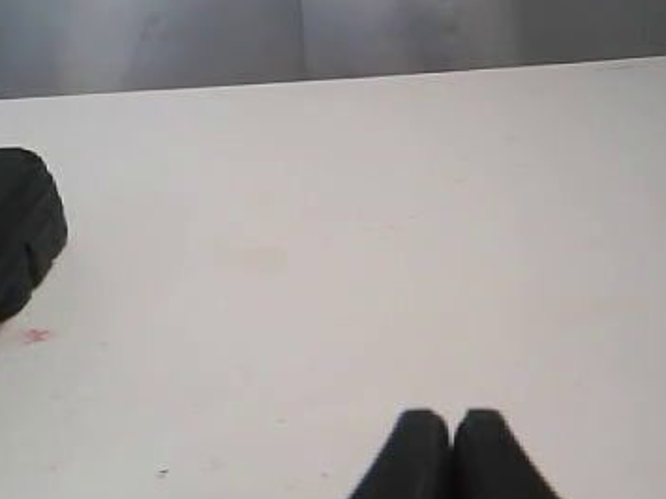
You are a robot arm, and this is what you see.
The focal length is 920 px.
the spot at pixel <158, 111> compared to the spot at pixel <12, 357>, nearer: spot at pixel <12, 357>
the spot at pixel <75, 353> vs the spot at pixel <629, 490> nearer: spot at pixel <629, 490>
3D distance between the spot at pixel <621, 151> and the spot at pixel <158, 111> (inches): 12.7
the spot at pixel <621, 151> distance to camera (inches): 21.4
the spot at pixel <259, 246>-the spot at pixel <466, 128> closer to camera: spot at pixel <259, 246>
true distance the spot at pixel <629, 490> to the spot at pixel <75, 353> (inches): 10.3
